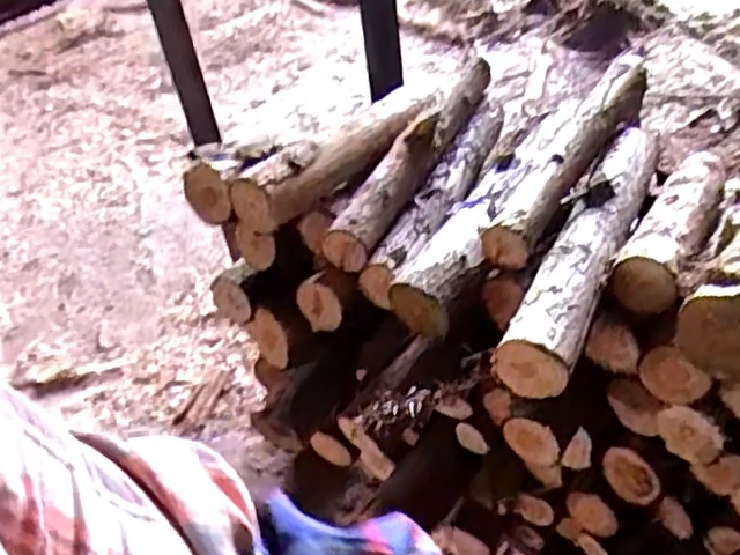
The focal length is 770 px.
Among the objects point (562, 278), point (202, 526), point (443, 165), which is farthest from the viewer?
point (443, 165)

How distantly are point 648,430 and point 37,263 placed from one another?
6.577 ft

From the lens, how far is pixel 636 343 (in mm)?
925

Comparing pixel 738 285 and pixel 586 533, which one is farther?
pixel 586 533

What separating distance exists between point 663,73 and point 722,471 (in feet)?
6.990

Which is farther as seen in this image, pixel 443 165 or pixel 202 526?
pixel 443 165

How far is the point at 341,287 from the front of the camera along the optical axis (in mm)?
1109

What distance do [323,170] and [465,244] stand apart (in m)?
0.279

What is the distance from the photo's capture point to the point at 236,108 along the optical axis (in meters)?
2.820

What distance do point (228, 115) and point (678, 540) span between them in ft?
7.270

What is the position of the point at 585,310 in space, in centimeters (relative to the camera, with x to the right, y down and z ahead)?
(23.6, 3.6, 83.2)

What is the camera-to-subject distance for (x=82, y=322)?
7.199ft

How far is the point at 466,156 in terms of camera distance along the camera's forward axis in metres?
1.267

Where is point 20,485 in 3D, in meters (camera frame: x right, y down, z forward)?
(-0.093, 0.055, 0.208)

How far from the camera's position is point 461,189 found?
1.235 metres

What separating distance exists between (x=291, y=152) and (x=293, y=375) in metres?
0.353

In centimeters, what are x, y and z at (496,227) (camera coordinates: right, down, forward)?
(15.8, -6.3, 95.2)

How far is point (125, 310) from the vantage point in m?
2.204

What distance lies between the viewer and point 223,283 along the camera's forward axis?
1.262 metres

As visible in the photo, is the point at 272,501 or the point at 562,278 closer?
the point at 272,501

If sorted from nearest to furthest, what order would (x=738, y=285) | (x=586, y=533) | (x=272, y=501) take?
(x=272, y=501) < (x=738, y=285) < (x=586, y=533)

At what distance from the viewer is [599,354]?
0.938 metres

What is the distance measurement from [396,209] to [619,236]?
1.060 feet
